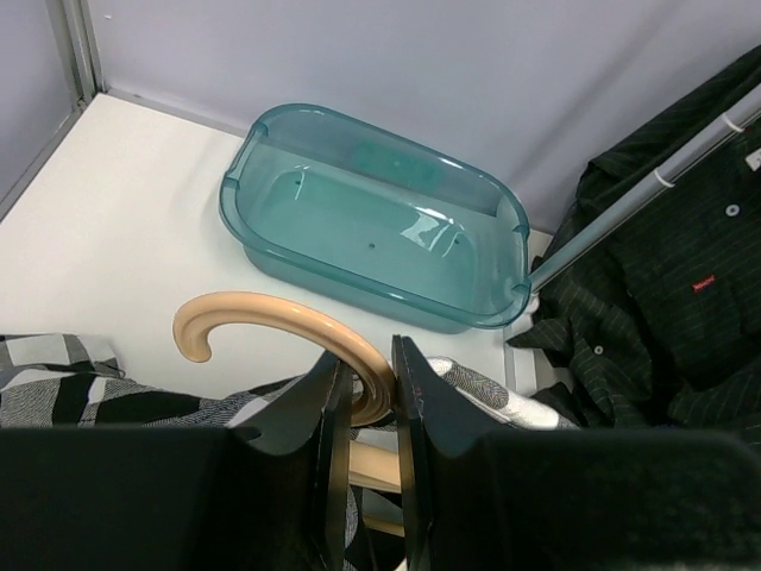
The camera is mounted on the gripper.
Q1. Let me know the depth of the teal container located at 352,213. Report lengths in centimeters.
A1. 63.0 centimeters

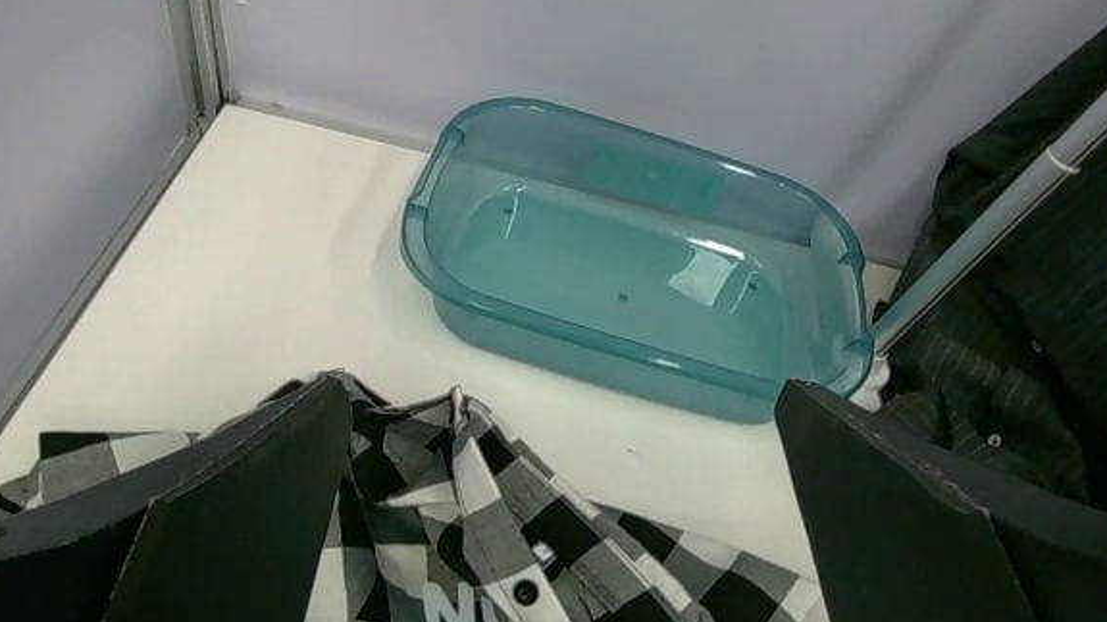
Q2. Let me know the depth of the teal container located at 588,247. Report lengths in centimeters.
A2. 68.3 centimeters

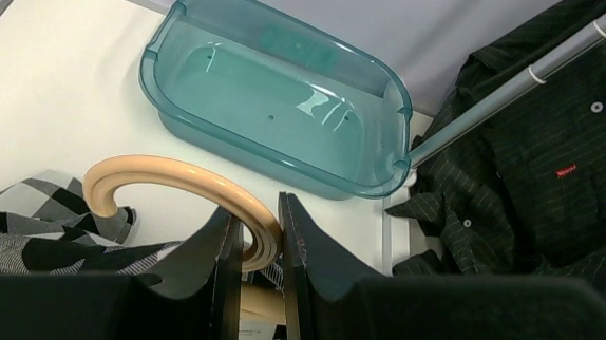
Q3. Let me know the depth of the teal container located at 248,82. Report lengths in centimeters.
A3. 63.0 centimeters

